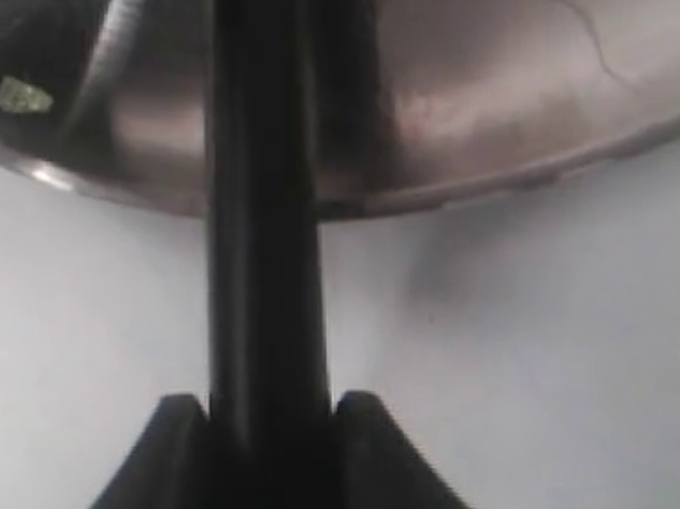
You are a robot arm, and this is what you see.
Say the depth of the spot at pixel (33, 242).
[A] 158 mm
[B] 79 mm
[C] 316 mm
[A] 158 mm
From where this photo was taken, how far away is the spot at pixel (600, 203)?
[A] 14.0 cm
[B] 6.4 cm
[A] 14.0 cm
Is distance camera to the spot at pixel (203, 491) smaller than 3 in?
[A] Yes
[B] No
[B] No
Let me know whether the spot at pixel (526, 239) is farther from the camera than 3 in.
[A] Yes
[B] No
[A] Yes
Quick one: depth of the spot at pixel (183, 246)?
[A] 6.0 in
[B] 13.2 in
[A] 6.0 in
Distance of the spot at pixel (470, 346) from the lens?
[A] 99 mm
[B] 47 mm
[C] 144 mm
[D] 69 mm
[C] 144 mm
